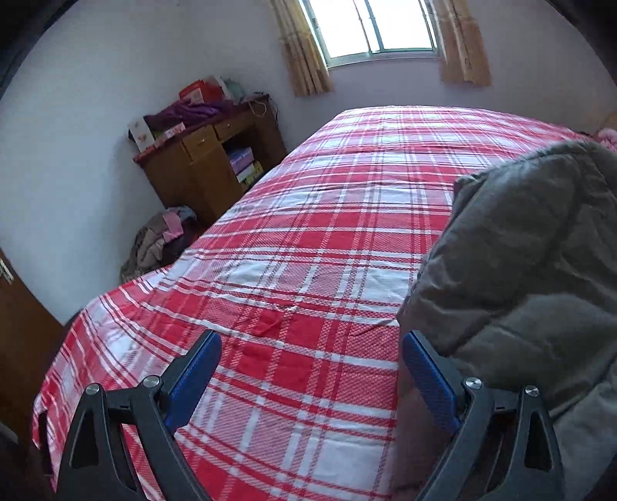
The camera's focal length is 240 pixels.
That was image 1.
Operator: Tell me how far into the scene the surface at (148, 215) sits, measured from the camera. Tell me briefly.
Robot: Depth: 1.51 m.
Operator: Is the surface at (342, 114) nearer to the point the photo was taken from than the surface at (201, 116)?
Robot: Yes
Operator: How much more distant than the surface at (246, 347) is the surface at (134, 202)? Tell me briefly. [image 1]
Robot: It's 1.16 m farther away.
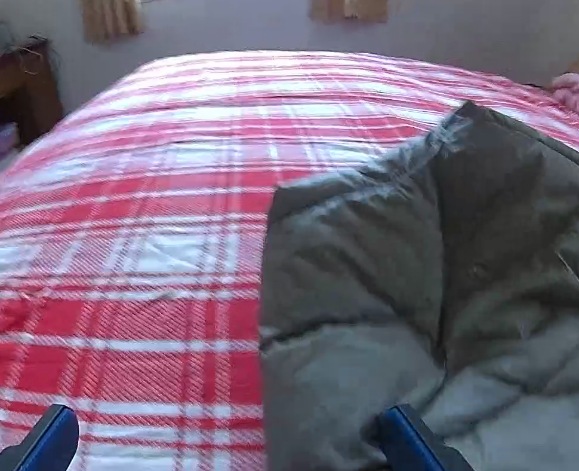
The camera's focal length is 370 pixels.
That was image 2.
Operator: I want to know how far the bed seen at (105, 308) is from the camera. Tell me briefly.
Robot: Around 0.21 m.
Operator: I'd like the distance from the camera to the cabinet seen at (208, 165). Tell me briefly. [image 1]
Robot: Depth: 1.37 m.
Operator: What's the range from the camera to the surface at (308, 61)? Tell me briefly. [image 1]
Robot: Looks like 1.40 m.
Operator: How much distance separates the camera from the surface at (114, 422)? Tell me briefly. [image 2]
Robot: About 0.15 m.
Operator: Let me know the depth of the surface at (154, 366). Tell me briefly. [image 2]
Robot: The camera is 0.18 m from the surface at (154, 366).
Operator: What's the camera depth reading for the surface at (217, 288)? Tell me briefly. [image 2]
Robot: The depth is 0.24 m.
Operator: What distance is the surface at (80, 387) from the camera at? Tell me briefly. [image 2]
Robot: I'd estimate 0.17 m.
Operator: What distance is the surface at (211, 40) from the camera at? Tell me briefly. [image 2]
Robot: It's 1.85 m away.
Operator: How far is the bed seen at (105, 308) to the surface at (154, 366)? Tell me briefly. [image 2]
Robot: Estimated: 0.06 m.
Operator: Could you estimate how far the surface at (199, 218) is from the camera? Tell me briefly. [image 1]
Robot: Estimated at 1.59 m.
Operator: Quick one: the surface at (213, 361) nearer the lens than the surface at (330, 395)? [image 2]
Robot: No
